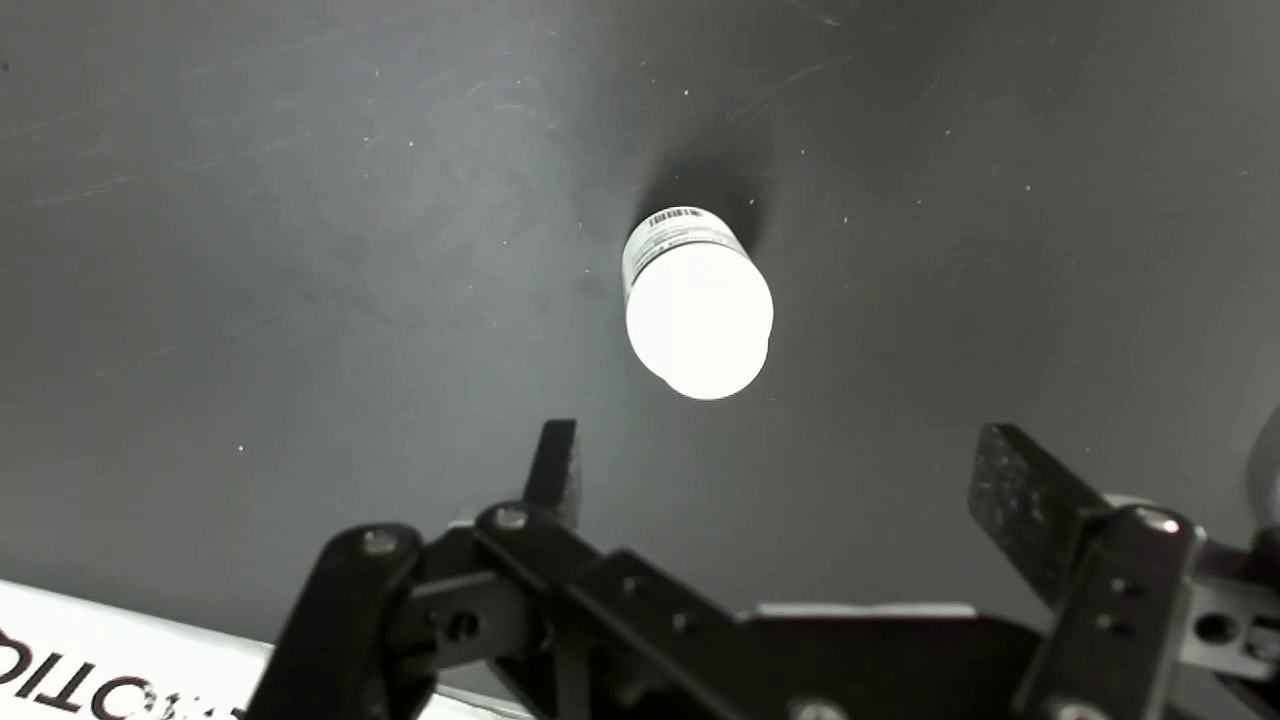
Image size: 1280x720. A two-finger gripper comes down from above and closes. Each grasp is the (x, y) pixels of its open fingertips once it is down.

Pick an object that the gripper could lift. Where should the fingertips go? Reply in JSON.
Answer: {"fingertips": [[602, 341], [789, 269]]}

